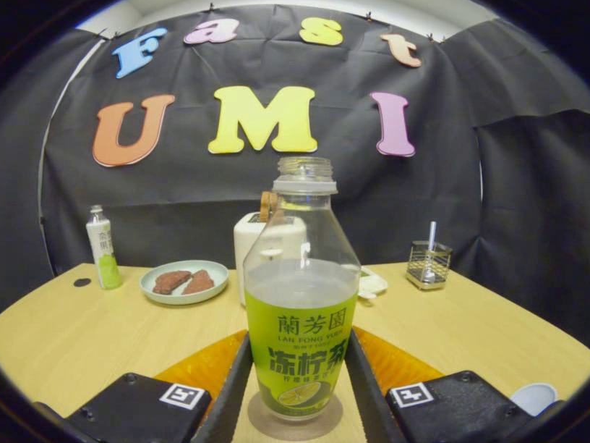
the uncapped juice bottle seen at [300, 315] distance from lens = 9.4cm
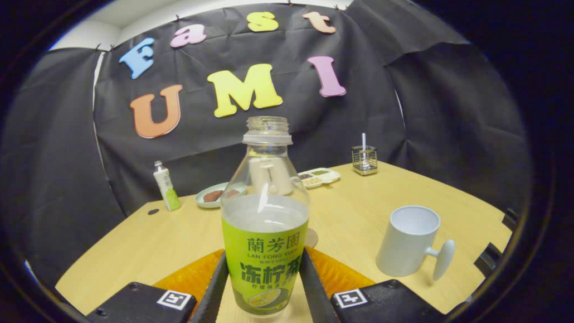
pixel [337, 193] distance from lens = 52.6cm
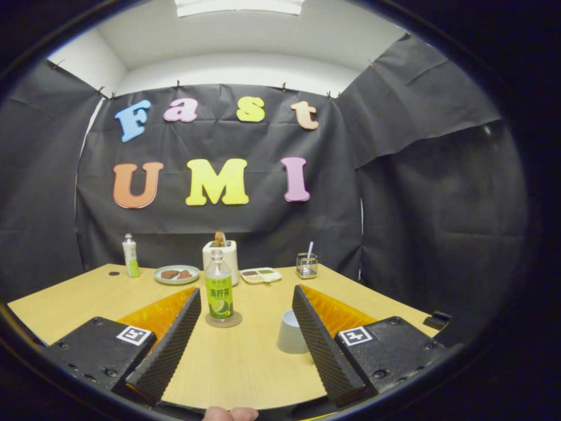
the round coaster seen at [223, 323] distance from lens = 34.6cm
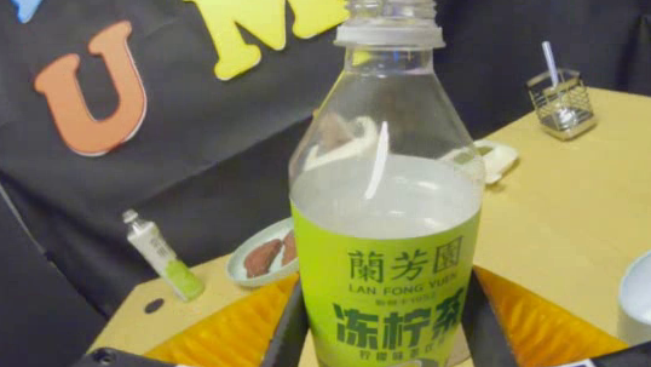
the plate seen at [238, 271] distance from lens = 66.6cm
